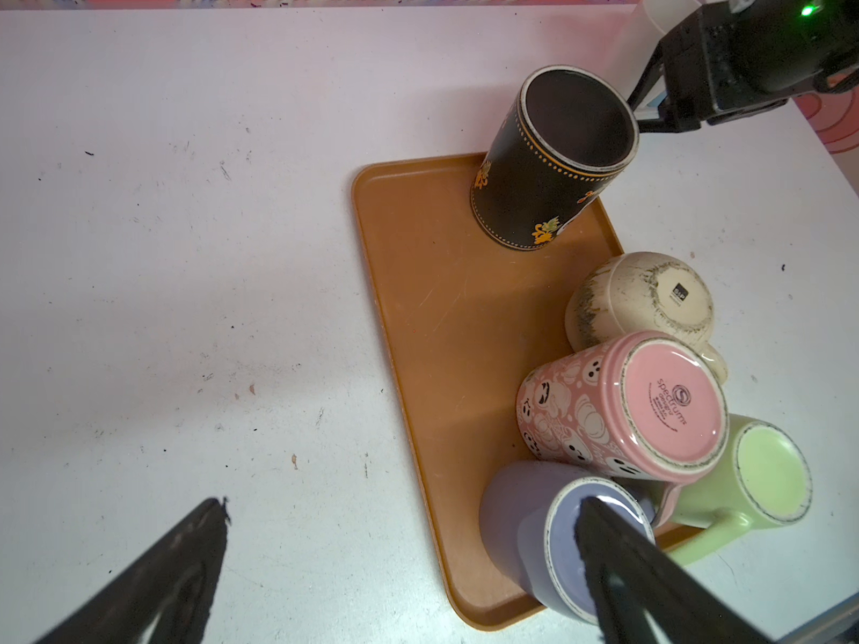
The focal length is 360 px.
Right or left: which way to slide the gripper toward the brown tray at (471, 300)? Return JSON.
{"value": "right"}
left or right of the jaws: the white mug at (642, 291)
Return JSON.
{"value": "right"}
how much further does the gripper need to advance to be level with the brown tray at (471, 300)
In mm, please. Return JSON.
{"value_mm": 252}
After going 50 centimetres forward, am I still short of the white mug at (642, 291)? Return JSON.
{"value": false}
